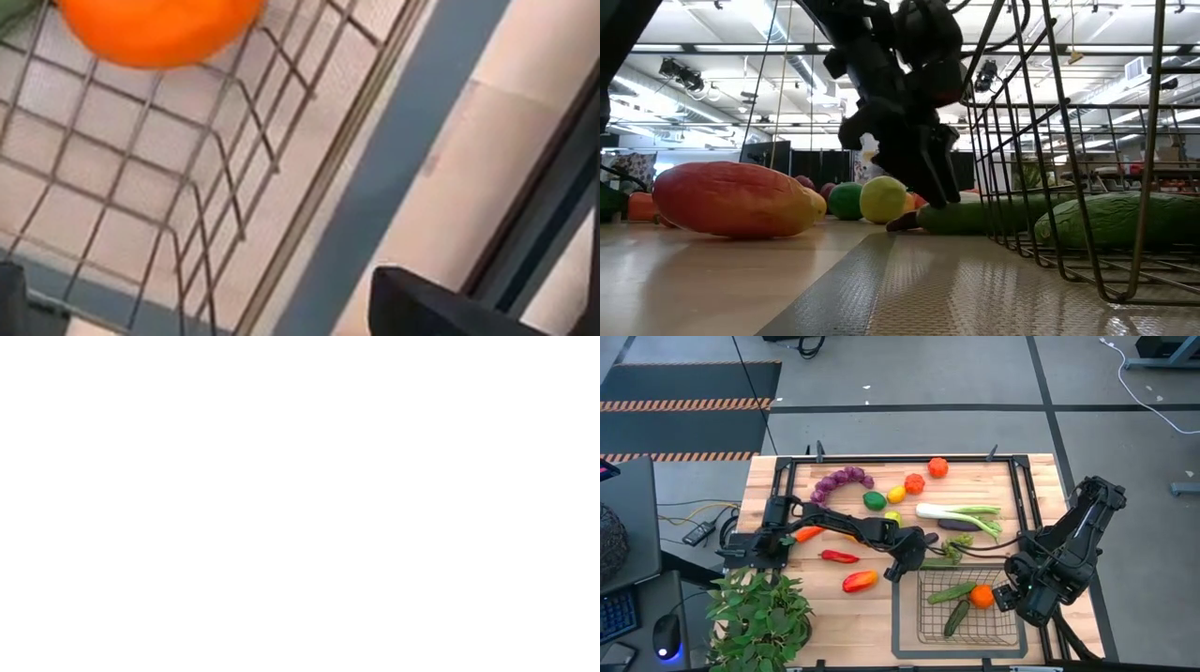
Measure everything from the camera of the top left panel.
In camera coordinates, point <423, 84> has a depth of 306 millimeters.
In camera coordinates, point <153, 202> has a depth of 317 millimeters.
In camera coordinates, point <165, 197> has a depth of 316 millimeters.
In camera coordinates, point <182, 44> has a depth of 236 millimeters.
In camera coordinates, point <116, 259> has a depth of 325 millimeters.
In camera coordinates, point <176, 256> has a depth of 327 millimeters.
